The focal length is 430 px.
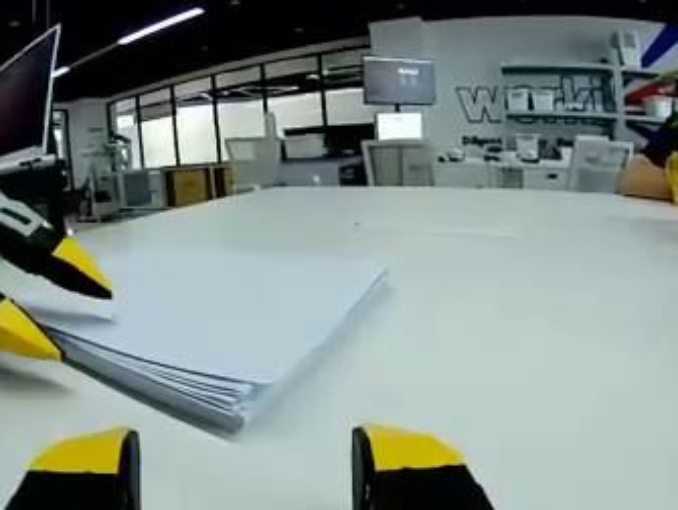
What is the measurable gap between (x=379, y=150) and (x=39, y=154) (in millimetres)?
2719

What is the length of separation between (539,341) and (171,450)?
0.223 m

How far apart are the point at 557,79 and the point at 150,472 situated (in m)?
5.449

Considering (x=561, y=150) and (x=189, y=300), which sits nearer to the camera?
(x=189, y=300)

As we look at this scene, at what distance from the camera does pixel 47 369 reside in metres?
0.214

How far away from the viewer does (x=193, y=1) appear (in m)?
3.867

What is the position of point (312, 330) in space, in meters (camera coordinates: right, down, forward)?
(-0.014, 0.042, 0.237)

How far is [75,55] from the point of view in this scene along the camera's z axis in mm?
4084

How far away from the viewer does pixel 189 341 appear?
0.733ft

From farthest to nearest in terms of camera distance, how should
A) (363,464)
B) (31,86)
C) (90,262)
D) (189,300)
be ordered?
(31,86) → (189,300) → (90,262) → (363,464)

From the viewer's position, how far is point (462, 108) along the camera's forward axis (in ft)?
16.290

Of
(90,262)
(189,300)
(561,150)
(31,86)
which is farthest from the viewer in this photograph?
(561,150)

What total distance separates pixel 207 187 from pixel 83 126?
194.3 centimetres

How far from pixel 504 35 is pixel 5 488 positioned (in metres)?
5.631

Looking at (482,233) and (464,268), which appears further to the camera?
(482,233)

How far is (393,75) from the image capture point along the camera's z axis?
119.16 inches

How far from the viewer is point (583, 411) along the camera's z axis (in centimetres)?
17.3

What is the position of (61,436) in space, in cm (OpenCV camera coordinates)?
(-12.4, 8.7, 15.4)

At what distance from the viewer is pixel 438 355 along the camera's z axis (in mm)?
245

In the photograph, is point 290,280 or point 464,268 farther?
point 464,268

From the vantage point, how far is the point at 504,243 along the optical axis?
511mm

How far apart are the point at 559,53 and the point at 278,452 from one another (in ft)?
18.135

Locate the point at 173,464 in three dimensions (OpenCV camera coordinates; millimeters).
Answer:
(-63, 86, 148)
